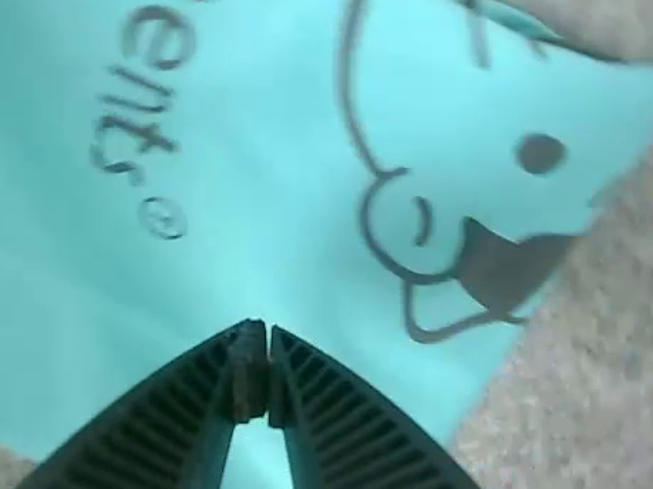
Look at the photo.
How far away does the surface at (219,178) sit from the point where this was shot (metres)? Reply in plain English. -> The surface at (219,178) sits about 0.156 m away.
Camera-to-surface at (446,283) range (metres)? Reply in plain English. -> 0.167 m.
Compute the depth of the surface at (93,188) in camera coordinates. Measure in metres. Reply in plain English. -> 0.156 m, roughly.
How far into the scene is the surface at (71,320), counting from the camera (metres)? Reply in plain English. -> Depth: 0.169 m.
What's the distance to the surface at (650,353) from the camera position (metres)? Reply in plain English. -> The camera is 0.177 m from the surface at (650,353).
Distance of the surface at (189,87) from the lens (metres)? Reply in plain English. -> Somewhere near 0.148 m.
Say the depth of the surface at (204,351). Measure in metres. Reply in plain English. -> 0.117 m from the camera.
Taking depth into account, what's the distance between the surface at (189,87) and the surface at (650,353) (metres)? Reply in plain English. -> About 0.140 m, straight-line.
